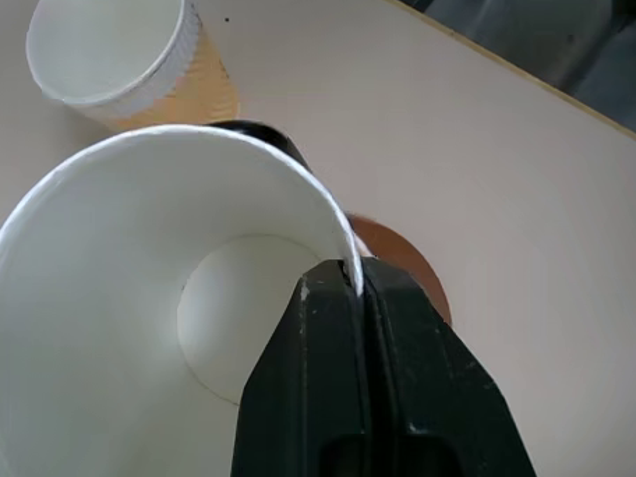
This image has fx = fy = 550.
Report the depth value at point 99,366. I need it in inches.
Approx. 5.0 inches
which is deeper point 226,240 or point 2,373
Point 226,240
Measure the straight-line distance from point 23,292 to point 226,240. I need it in inches.
Approx. 2.4 inches
What depth would a depth sensor at the camera report for point 547,195? I need it in inches.
Approx. 9.5 inches
In the actual world, point 547,195 is how far from point 2,373? I need it in inches.
Approx. 8.6 inches
What's the camera's distance to point 73,7? I need it in inches.
Approx. 8.8 inches
Let me know the depth of point 23,292. I need it in inches.
Approx. 4.0 inches
